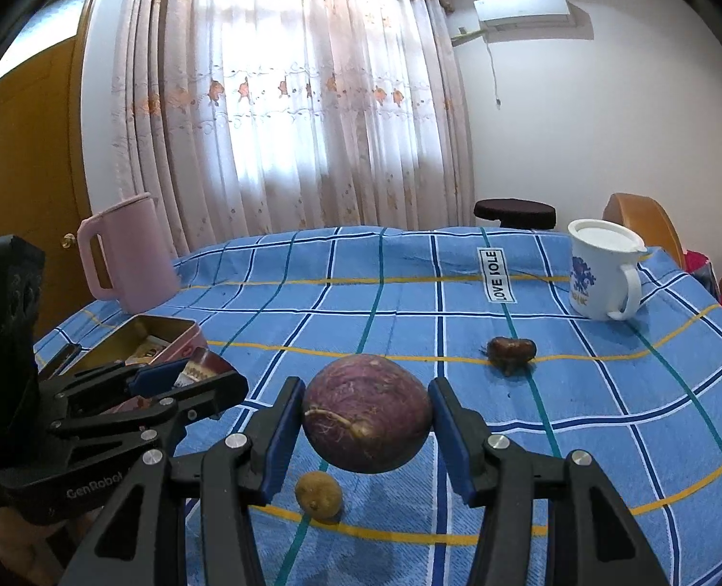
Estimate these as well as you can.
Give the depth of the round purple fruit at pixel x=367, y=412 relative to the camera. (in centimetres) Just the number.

8.9

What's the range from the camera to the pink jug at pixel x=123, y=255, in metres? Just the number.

0.411

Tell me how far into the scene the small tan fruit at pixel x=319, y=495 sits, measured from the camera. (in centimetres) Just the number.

12.8

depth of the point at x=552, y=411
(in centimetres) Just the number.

16.8

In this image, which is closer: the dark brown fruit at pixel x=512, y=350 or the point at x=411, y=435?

point at x=411, y=435

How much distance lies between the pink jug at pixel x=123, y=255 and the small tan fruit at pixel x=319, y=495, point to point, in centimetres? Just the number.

53.3

